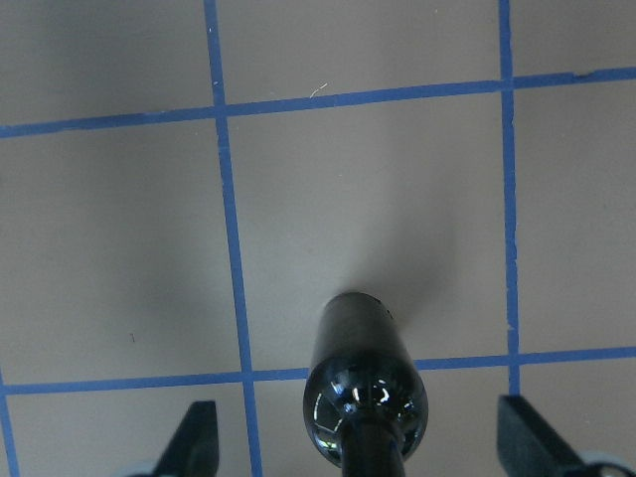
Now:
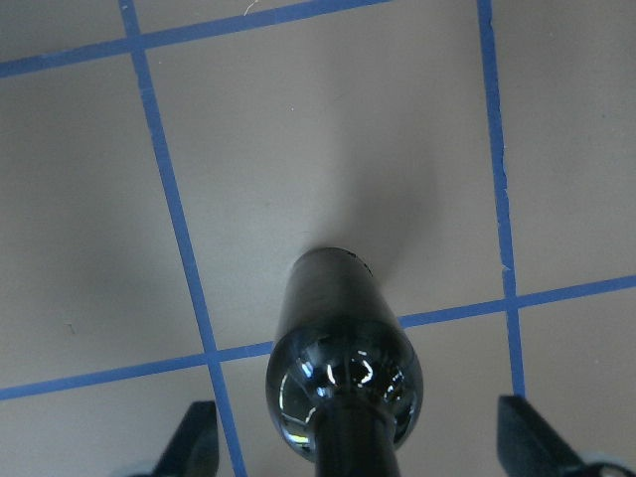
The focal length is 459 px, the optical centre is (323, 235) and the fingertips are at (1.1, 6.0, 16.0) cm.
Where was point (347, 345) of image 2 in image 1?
[371, 374]
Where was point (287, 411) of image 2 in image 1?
[320, 422]
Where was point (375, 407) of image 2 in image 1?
[390, 422]
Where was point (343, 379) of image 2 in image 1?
[366, 398]
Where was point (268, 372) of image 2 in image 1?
[306, 389]
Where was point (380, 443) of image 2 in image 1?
[391, 453]
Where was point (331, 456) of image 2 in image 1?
[354, 458]
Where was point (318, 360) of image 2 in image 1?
[347, 383]
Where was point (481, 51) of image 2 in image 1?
[502, 142]
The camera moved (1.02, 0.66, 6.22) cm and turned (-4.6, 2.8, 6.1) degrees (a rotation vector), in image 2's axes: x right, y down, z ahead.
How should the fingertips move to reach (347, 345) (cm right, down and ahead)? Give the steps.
Same point in image 1: (371, 374)
Lens distortion: small
Without the rotation = (371, 374) rotated by (4.6, -2.8, -6.1) degrees = (360, 330)
Disparity in y = 330 − 345 = -15 px
Pixels from centre = 330 − 235 = 95 px
Depth = (focal length × move down − pixels from centre × move ahead) / disparity = (459 × 0.66 − 95 × 6.22) / (-15) = (302.94 − 590.9) / (-15) = -287.96 / (-15) = 19.2 cm
Right of the camera = (x − centre x) × depth / focal length = (347 − 323) × 19.2 / 459 = 1.0 cm
Down from the camera = (y − centre y) × depth / focal length = (345 − 235) × 19.2 / 459 = 4.6 cm
Offset = (right, down, depth) − fingertips = (1.0, 4.6, 19.2) − (1.1, 6.0, 16.0) = (-0.1, -1.4, 3.2) cm
Between the fingers? no
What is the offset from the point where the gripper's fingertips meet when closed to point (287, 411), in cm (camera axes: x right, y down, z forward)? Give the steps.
Same point in image 1: (320, 422)
Lens distortion: small
Without the rotation = (320, 422) rotated by (4.6, -2.8, -6.1) degrees = (315, 381)
Disparity in y = 381 − 411 = -30 px
Pixels from centre = 381 − 235 = 146 px
Depth = (focal length × move down − pixels from centre × move ahead) / disparity = (459 × 0.66 − 146 × 6.22) / (-30) = (302.94 − 908.12) / (-30) = -605.18 / (-30) = 20.2 cm
Right of the camera = (x − centre x) × depth / focal length = (287 − 323) × 20.2 / 459 = -1.6 cm
Down from the camera = (y − centre y) × depth / focal length = (411 − 235) × 20.2 / 459 = 7.7 cm
Offset = (right, down, depth) − fingertips = (-1.6, 7.7, 20.2) − (1.1, 6.0, 16.0) = (-2.7, 1.7, 4.2) cm
Between the fingers? no
